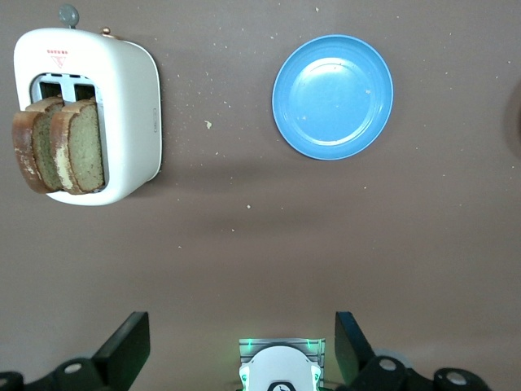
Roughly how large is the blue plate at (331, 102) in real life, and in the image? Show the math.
Actual span ~ 19.7 cm
Opposite edges: (332, 35), (332, 159)
Apparent span = 159 - 35 = 124 px
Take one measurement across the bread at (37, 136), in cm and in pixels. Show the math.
Actual span ~ 10.3 cm
Opposite edges: (36, 191), (38, 102)
Apparent span = sqrt((38 - 36)**2 + (191 - 102)**2) = 89 px
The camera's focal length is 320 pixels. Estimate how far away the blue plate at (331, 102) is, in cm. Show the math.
Depth = focal length * actual span / apparent span = 320 * 19.7 / 124 = 50.8 cm
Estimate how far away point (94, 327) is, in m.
0.70
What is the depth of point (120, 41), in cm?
43.2
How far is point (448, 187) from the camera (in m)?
0.59
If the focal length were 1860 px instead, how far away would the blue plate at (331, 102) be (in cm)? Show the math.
Depth = focal length * actual span / apparent span = 1860 * 19.7 / 124 = 295.5 cm
